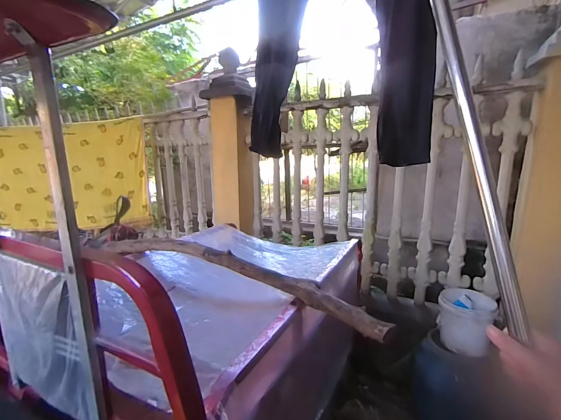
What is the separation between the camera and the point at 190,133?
2.511m

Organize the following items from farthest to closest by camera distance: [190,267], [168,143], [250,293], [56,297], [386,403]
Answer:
[168,143], [386,403], [190,267], [250,293], [56,297]

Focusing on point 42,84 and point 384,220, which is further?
point 384,220

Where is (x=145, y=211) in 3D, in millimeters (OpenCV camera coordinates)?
(-1229, 14, 2669)

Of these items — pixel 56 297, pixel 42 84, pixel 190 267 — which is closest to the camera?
pixel 42 84

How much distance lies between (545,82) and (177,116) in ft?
7.865

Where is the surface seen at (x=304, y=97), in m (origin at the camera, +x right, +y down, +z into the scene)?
(0.174, -0.809, 2.103)

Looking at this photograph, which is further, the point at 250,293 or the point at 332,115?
the point at 332,115

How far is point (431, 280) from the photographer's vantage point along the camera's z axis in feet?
6.083

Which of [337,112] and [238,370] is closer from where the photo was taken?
[238,370]

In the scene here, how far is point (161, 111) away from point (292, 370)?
244.2 cm

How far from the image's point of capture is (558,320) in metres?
1.433

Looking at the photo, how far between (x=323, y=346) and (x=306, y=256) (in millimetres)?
489

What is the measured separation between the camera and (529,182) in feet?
5.208

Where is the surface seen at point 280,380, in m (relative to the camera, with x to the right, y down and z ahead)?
(-0.002, 0.540, 0.932)

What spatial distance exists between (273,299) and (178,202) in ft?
6.440

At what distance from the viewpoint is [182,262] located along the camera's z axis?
147.9cm

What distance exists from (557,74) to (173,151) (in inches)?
103.59

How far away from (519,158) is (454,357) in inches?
44.18

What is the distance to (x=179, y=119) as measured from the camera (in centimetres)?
248.7

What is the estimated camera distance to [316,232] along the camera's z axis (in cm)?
214.5

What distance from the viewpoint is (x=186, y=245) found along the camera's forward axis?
4.313 ft

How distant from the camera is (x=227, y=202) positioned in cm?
240.1
